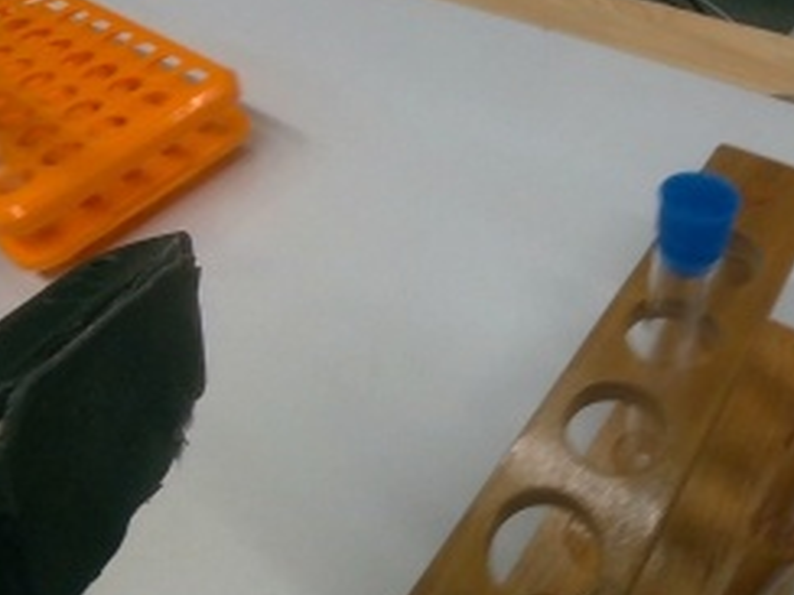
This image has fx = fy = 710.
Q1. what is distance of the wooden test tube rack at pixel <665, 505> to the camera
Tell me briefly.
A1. Looks like 14.3 cm.

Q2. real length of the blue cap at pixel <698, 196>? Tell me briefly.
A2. 2.1 cm, roughly.

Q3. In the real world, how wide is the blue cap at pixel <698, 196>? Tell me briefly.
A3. About 1.5 cm across.

